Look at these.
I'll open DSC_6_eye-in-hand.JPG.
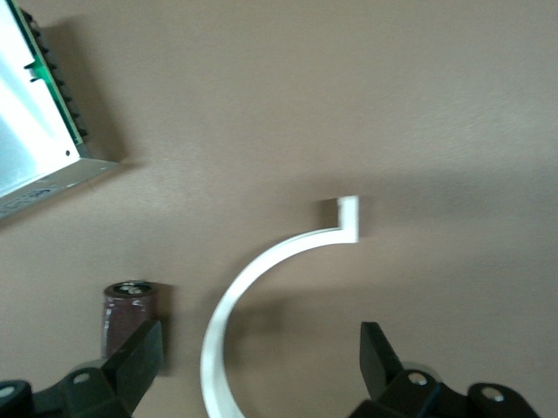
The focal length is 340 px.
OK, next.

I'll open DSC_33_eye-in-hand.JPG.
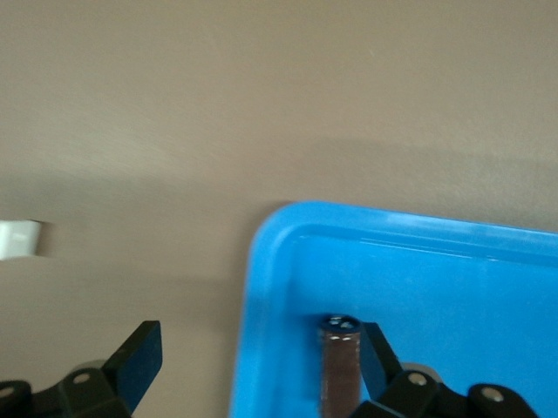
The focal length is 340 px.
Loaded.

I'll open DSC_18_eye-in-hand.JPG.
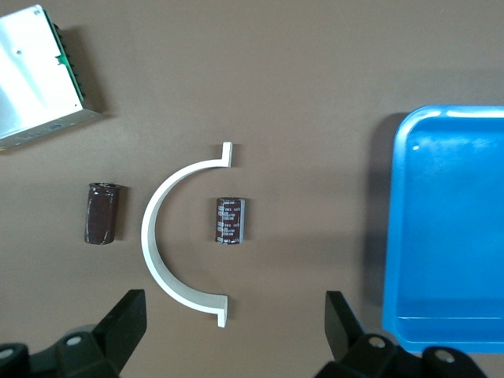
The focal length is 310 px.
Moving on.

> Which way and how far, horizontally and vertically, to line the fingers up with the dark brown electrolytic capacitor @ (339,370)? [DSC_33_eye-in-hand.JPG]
Jog 4.5 centimeters to the right and 3.5 centimeters down.
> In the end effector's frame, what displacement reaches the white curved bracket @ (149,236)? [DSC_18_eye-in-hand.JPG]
Roughly 10.1 centimeters to the left, 0.2 centimeters up and 15.7 centimeters forward.
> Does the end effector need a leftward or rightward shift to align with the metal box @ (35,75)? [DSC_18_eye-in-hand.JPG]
It's left for the metal box @ (35,75).
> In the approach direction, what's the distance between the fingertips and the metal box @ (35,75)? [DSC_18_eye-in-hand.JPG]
The metal box @ (35,75) is 13.1 centimeters ahead.
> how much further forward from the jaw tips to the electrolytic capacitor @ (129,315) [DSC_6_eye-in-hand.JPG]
Looks like 2.7 centimeters.
